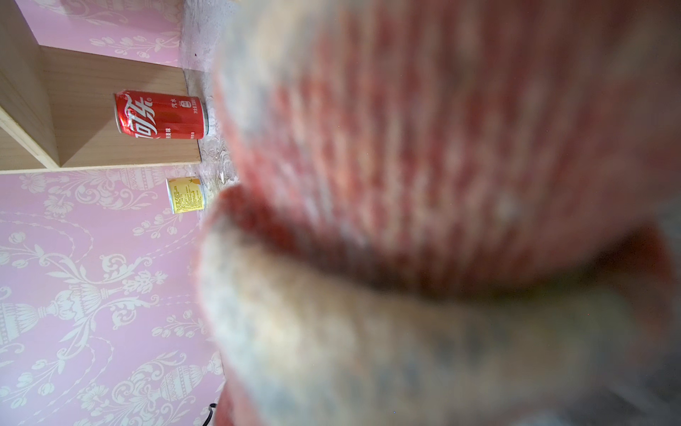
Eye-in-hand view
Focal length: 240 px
depth to the red can: 358 mm
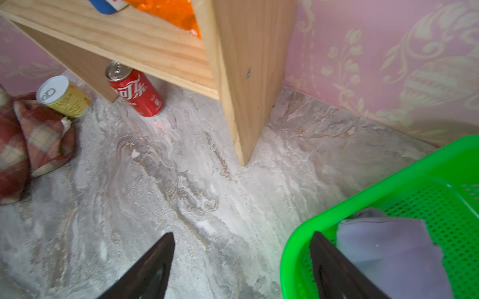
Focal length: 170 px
depth to the green basket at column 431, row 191: 308 mm
